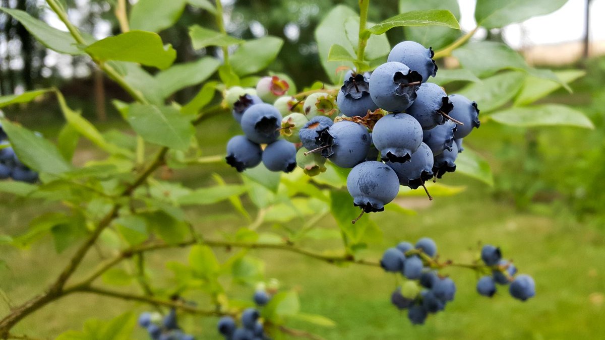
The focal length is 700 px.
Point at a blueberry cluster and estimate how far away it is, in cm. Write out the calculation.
Pixel: (418, 280)
Endpoints: (403, 242), (430, 313)
Apparent size = sqrt((430 - 403)**2 + (313 - 242)**2) = 76 px
Real size ~ 4.1 cm
Distance from the camera = focal length * real size / apparent size = 700 * 4.1 / 76 = 37.8 cm
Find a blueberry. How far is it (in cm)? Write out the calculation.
Pixel: (394, 86)
Endpoints: (372, 99), (417, 72)
Apparent size = sqrt((417 - 372)**2 + (99 - 72)**2) = 52 px
Real size ~ 1.5 cm
Distance from the camera = focal length * real size / apparent size = 700 * 1.5 / 52 = 20.2 cm
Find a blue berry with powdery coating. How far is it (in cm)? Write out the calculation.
Pixel: (397, 137)
Endpoints: (380, 152), (415, 120)
Apparent size = sqrt((415 - 380)**2 + (152 - 120)**2) = 47 px
Real size ~ 1.3 cm
Distance from the camera = focal length * real size / apparent size = 700 * 1.3 / 47 = 19.4 cm
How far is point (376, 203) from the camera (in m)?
0.204
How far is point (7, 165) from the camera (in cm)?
36.1
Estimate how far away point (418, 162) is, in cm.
20.1
